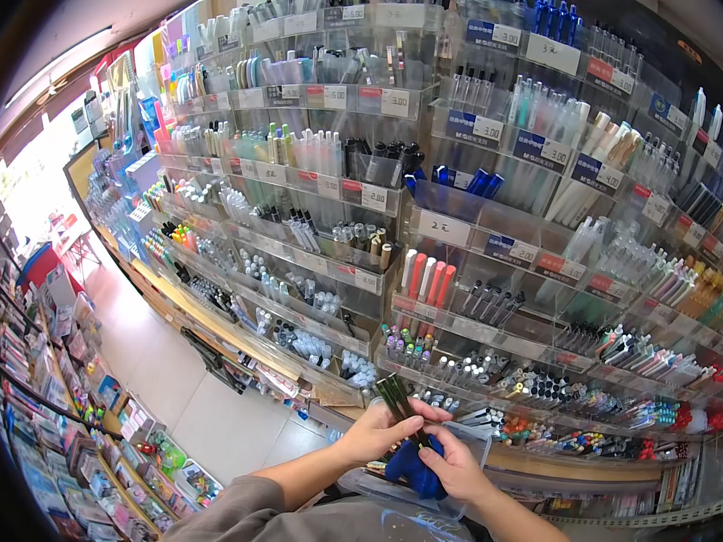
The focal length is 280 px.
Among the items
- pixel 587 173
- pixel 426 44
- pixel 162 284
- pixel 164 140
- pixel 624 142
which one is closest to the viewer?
pixel 624 142

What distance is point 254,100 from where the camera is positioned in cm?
31.7

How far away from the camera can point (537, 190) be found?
0.797ft

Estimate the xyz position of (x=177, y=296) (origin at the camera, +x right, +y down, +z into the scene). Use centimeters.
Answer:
(-58.6, 7.8, 73.6)

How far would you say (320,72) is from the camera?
262 millimetres

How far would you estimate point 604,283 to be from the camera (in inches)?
8.38

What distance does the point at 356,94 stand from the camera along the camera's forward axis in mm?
257

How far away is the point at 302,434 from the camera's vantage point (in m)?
1.302

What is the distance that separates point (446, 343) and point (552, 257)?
204 millimetres

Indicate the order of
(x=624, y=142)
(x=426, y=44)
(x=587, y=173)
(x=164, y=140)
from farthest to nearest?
(x=164, y=140) > (x=426, y=44) > (x=587, y=173) > (x=624, y=142)

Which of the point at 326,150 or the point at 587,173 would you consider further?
the point at 326,150

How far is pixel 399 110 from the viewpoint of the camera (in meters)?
0.248

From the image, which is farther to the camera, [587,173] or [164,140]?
[164,140]

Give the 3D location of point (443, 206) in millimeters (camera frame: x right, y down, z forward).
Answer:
(83, -67, 273)

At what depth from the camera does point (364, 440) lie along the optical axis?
0.877ft

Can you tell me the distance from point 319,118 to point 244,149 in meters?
0.123

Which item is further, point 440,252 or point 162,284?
point 162,284

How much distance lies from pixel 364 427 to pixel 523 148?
34.1cm

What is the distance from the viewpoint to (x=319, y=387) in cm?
53.3

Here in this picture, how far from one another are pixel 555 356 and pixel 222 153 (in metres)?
0.553

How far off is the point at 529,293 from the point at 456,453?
0.216 m

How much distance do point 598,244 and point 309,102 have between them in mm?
375

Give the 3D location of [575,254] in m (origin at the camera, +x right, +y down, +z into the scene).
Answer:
(0.213, -0.018, 0.218)
